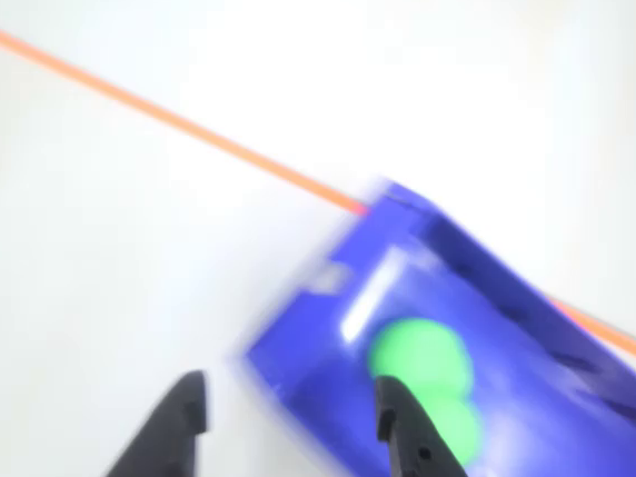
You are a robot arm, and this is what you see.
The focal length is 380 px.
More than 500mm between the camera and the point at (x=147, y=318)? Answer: no
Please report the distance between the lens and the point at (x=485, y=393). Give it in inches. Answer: 8.4in
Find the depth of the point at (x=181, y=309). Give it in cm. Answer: 23.1cm
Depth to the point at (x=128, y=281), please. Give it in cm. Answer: 23.6cm
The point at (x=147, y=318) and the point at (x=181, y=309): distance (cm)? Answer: 2.1cm
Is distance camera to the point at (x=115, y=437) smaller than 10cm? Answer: no
